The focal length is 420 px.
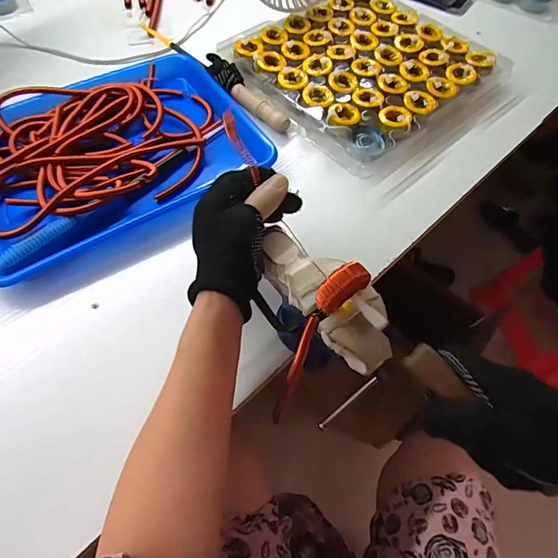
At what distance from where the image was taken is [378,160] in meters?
0.494

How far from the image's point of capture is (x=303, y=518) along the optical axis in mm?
724

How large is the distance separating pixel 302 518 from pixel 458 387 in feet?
1.873

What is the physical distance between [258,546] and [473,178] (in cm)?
47.1

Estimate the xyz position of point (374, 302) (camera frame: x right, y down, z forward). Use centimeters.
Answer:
(7.3, 1.8, 31.8)

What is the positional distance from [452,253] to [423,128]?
86.7 centimetres

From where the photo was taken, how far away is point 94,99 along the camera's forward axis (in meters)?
0.524

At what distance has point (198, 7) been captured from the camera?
26.80 inches

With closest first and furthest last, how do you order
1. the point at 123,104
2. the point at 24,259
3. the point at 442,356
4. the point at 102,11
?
the point at 442,356, the point at 24,259, the point at 123,104, the point at 102,11

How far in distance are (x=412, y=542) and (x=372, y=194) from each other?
0.416m

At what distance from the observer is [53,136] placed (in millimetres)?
489

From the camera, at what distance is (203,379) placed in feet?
0.992

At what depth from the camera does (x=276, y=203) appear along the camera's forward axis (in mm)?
361

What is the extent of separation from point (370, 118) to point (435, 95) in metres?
0.096

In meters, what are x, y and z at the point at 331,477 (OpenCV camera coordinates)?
(0.148, 0.553, 1.164)

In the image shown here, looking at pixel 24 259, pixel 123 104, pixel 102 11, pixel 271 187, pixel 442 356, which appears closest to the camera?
pixel 442 356

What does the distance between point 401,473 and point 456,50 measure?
0.586 meters

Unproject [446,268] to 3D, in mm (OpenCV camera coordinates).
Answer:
(520, -33, 1291)

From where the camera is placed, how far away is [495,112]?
571 mm

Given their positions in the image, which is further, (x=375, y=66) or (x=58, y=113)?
(x=375, y=66)

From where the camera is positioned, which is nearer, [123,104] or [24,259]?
[24,259]

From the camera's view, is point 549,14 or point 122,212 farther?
point 549,14

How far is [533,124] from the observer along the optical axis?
55.1cm
